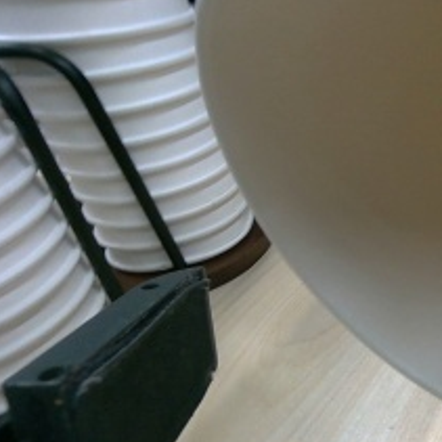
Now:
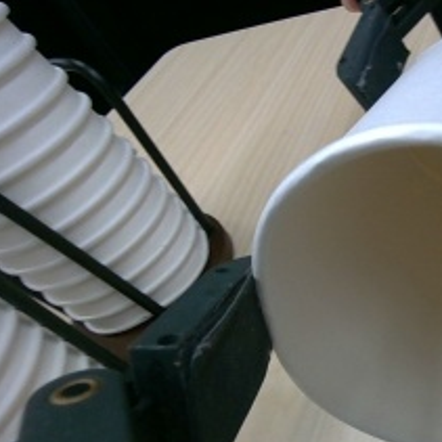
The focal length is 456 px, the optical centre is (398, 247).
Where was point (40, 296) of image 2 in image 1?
[80, 208]
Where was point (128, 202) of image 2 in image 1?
[201, 147]
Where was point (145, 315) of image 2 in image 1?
[166, 264]
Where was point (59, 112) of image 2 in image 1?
[179, 40]
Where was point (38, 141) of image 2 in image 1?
[149, 56]
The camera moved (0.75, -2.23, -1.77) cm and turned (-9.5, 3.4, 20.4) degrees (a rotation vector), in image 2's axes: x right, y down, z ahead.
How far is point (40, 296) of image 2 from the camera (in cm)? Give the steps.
Match in image 1: (80, 208)
Lens distortion: small
With the camera's turn undone = (80, 208) rotated by (9.5, -3.4, -20.4) degrees = (29, 254)
Parallax in y = 254 - 296 = -42 px
Pixels from centre = 254 - 247 = 7 px
Depth = (focal length * move down - pixels from centre * move ahead) / parallax = (456 * (-2.23) - 7 * (-1.77)) / (-42) = (-1016.88 - (-12.39)) / (-42) = -1004.49 / (-42) = 23.9 cm
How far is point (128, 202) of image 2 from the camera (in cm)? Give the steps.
Match in image 1: (201, 147)
Lens distortion: small
With the camera's turn undone = (201, 147) rotated by (9.5, -3.4, -20.4) degrees = (122, 149)
Parallax in y = 149 - 202 = -53 px
Pixels from centre = 149 - 247 = -98 px
Depth = (focal length * move down - pixels from centre * move ahead) / parallax = (456 * (-2.23) - (-98) * (-1.77)) / (-53) = (-1016.88 - 173.46) / (-53) = -1190.34 / (-53) = 22.5 cm
